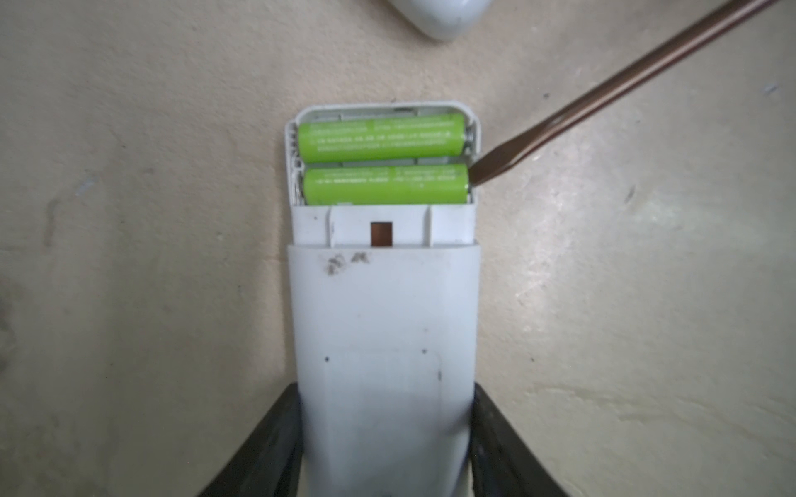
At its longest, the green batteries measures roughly four centimetres.
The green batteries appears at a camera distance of seven centimetres.
